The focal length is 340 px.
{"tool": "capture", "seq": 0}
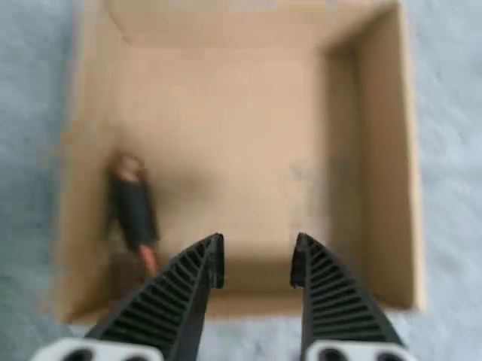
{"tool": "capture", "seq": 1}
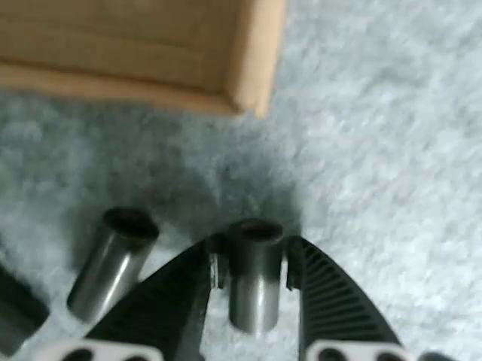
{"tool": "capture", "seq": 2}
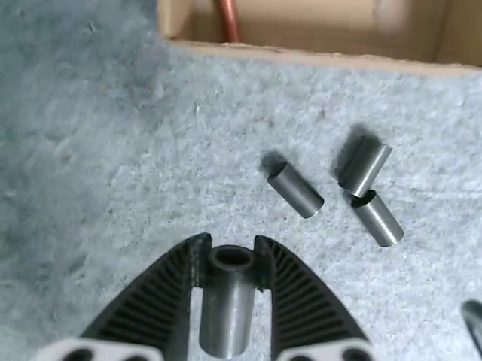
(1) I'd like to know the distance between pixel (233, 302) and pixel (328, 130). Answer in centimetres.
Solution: 12.7 cm
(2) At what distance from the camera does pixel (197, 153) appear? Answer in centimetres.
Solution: 20.8 cm
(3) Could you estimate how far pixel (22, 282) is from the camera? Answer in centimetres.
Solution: 23.1 cm
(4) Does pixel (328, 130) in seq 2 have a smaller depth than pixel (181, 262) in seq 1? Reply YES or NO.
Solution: NO
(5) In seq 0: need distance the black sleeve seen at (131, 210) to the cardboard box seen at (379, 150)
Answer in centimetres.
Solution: 13.0 cm
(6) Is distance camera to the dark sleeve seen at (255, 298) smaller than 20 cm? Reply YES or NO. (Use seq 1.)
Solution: YES
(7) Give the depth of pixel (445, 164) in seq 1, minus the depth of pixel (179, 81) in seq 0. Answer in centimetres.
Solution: -8.9 cm
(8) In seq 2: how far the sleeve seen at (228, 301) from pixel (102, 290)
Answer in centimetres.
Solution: 15.4 cm
